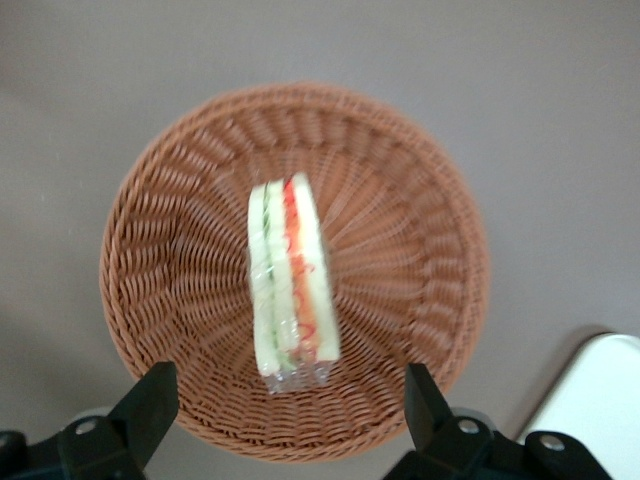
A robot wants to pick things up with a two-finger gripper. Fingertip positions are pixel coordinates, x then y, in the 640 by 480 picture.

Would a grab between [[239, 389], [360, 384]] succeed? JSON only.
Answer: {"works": false, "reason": "slips"}

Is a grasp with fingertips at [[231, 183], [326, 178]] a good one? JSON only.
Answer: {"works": false, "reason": "slips"}

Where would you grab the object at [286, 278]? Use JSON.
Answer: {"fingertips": [[238, 285], [342, 271]]}

